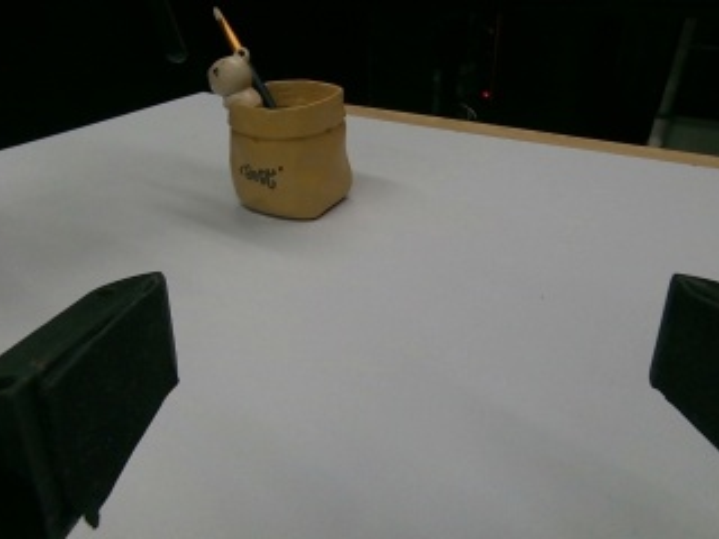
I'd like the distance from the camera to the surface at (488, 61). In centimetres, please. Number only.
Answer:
193.1
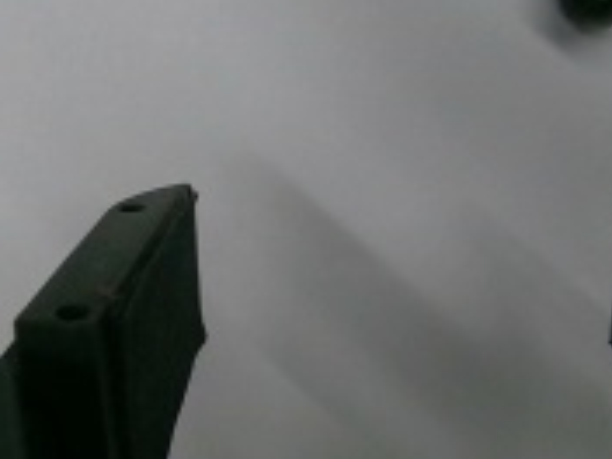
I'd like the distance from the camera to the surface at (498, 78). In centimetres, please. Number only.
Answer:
12.3
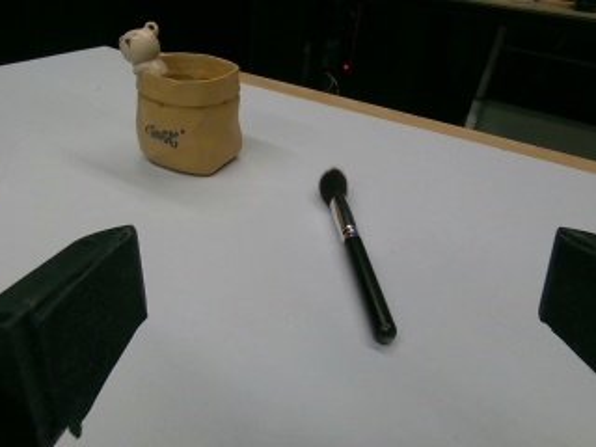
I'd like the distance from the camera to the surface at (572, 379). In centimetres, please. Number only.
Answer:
18.8
